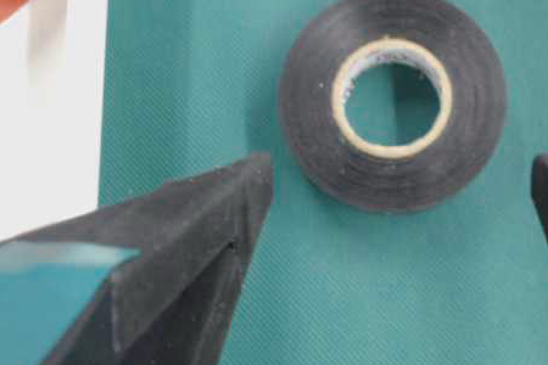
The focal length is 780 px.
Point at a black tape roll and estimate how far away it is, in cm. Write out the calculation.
Pixel: (378, 27)
Endpoints: (280, 100), (505, 100)
Size in the image = 505 - 280 = 225 px
Real size ≈ 6.9 cm
Depth = focal length × real size / size in the image = 780 × 6.9 / 225 = 23.9 cm
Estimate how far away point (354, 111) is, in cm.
25.3
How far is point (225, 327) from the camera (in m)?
0.148
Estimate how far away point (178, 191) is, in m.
0.134
